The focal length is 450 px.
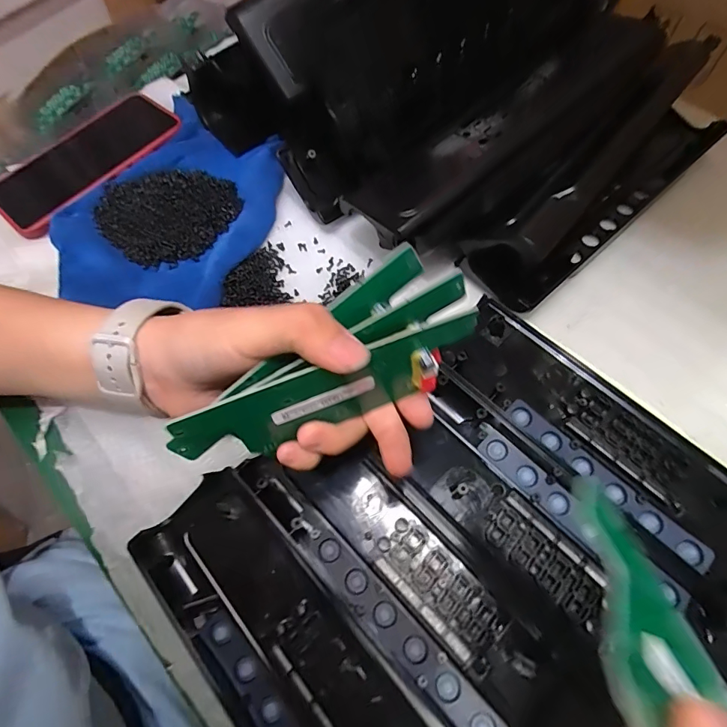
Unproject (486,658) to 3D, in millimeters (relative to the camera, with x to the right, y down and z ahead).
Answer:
(63, 152, 231)

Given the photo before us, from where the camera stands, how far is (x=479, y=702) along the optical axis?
221 millimetres

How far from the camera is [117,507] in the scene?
27.0 centimetres

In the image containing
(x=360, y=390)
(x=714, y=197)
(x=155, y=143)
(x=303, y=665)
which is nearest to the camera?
(x=360, y=390)

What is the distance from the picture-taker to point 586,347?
1.008ft

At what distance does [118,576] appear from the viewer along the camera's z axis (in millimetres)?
259

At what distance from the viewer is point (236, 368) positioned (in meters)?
0.193

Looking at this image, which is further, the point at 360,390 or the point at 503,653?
the point at 503,653

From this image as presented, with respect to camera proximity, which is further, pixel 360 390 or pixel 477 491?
pixel 477 491

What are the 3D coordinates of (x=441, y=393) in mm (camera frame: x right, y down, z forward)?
(50, 19, 289)

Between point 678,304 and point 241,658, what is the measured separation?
0.353 meters

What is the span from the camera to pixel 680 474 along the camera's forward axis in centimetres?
26.2

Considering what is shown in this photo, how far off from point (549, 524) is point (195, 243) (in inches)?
12.28

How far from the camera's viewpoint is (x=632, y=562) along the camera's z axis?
9.61 inches

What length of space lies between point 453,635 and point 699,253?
0.309 metres

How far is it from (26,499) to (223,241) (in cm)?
134.4

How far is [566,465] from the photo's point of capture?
0.268 meters

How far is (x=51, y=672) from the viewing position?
0.703ft

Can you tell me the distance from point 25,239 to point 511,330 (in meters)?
0.384

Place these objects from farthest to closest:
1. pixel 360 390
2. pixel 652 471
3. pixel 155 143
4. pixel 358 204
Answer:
pixel 155 143, pixel 358 204, pixel 652 471, pixel 360 390

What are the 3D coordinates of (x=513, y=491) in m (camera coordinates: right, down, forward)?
(0.088, 0.075, 0.264)

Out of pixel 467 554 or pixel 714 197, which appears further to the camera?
pixel 714 197

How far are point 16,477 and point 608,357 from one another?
4.991ft
